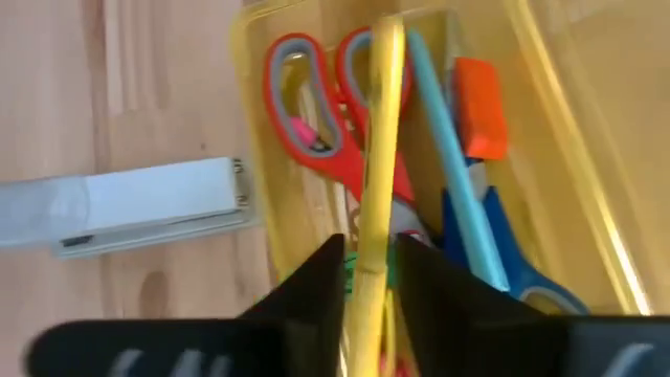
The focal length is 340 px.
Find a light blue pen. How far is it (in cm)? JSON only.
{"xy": [445, 137], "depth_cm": 13.9}
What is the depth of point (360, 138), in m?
0.159
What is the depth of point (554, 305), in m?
0.137
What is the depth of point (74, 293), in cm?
18.2
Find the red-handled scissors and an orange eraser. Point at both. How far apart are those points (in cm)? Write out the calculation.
Red-handled scissors: at (319, 105), depth ≈ 16.1 cm
Orange eraser: at (481, 105), depth ≈ 15.0 cm
Offset across the image ≈ 7.2 cm
Depth offset = 16.1 - 15.0 = 1.1 cm
Straight-line distance = sqrt(offset across the image^2 + depth offset^2) = sqrt(7.2^2 + 1.1^2) = 7.3 cm
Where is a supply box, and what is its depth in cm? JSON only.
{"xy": [565, 116], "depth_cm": 16.0}
